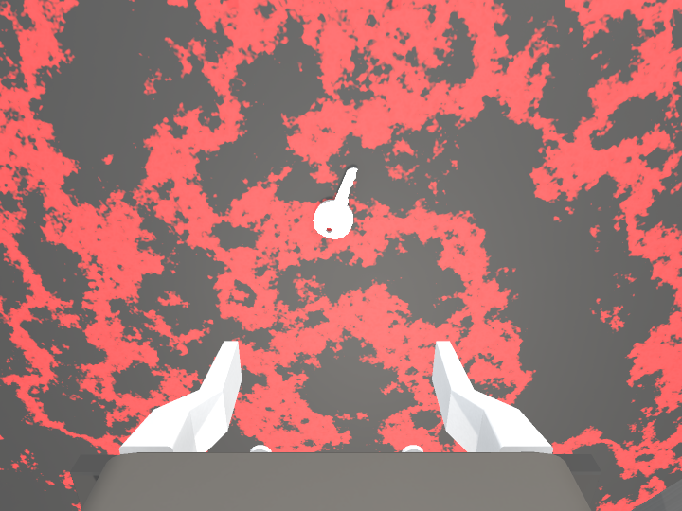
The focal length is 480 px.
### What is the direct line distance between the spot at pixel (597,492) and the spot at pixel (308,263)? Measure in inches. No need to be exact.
13 in

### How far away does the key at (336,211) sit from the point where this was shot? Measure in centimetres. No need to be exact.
31 cm

